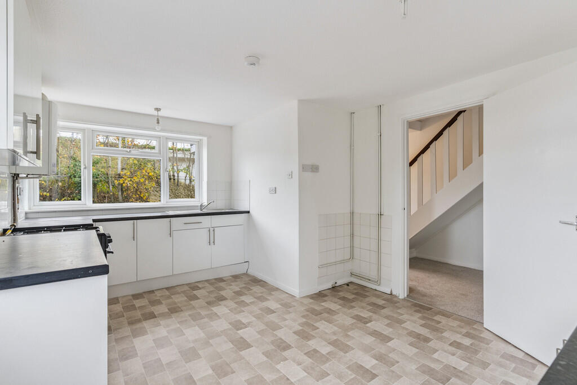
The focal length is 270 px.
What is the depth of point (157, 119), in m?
3.478
